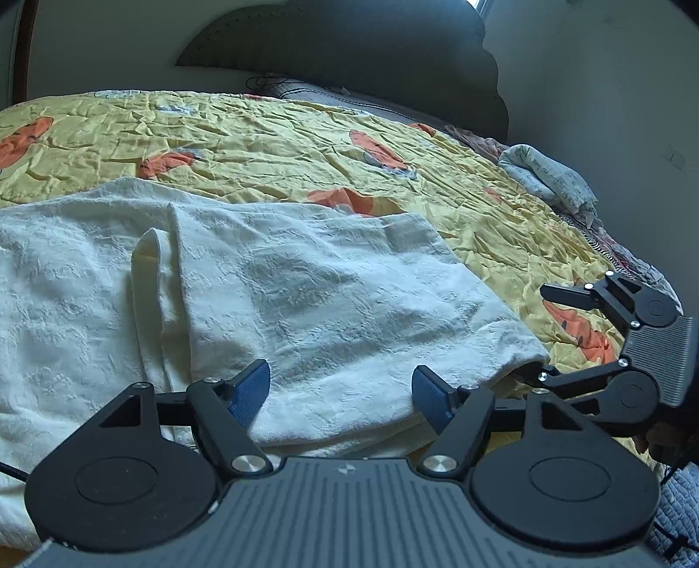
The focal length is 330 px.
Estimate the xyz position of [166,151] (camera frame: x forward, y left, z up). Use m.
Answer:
(0.299, 0.198, 0.159)

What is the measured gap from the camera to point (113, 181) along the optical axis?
7.82 inches

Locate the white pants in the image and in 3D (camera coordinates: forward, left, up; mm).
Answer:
(305, 297), at (177, 21, -2)

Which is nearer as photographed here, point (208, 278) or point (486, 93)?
point (208, 278)

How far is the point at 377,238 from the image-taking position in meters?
0.258

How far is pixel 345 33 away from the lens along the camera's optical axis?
3.568ft

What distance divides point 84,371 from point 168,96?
1.904ft

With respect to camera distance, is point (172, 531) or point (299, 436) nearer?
point (172, 531)

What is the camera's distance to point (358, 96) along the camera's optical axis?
1306mm

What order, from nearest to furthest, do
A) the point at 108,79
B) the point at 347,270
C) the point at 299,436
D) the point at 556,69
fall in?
the point at 299,436 < the point at 347,270 < the point at 108,79 < the point at 556,69

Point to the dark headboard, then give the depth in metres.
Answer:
(349, 57), 1.179 metres

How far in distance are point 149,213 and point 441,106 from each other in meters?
1.809

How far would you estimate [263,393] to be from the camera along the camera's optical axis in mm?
129

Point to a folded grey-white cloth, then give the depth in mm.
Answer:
(550, 179), 901 mm

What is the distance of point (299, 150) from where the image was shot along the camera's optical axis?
0.399 m

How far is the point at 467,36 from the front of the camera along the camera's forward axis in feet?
4.166

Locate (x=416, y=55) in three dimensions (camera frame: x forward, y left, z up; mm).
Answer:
(1274, -354, 1186)

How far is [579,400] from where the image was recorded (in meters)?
0.159

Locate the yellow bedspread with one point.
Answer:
(261, 130)

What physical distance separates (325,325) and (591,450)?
0.439 feet

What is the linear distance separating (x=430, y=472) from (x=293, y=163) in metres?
0.372
